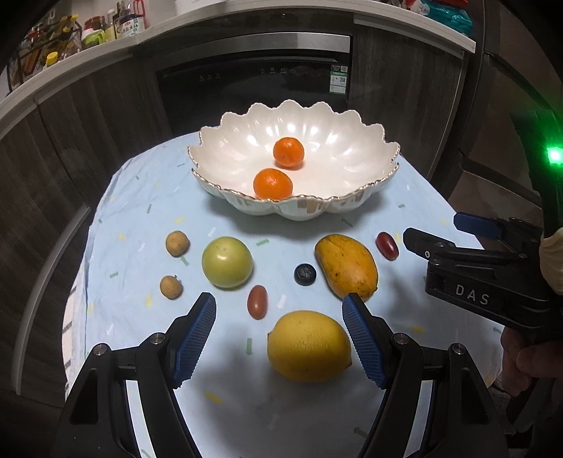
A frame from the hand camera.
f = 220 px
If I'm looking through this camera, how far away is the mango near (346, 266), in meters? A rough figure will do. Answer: roughly 0.17 m
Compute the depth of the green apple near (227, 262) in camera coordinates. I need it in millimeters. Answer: roughly 178 mm
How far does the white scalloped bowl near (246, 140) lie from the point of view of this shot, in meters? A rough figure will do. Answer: roughly 0.33 m
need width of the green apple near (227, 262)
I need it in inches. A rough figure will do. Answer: roughly 2 in
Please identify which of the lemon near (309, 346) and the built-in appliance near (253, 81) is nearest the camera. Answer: the lemon
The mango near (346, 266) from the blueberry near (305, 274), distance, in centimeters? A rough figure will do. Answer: roughly 4 cm
